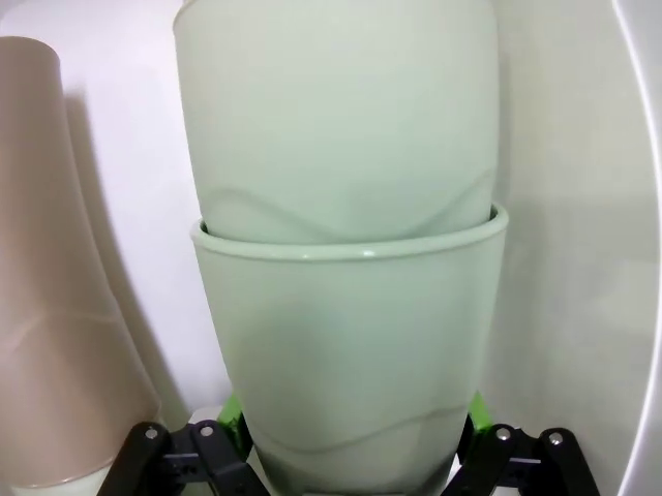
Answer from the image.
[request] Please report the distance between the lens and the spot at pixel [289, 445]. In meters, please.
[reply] about 0.086 meters
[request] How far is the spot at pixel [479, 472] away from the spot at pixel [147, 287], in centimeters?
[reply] about 22.5 centimeters
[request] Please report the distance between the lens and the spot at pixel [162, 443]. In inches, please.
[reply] about 3.3 inches
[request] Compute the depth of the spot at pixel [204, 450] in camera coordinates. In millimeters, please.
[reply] about 84 millimeters
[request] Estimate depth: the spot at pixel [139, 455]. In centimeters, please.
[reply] about 7.6 centimeters
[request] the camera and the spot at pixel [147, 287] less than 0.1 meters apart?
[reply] no
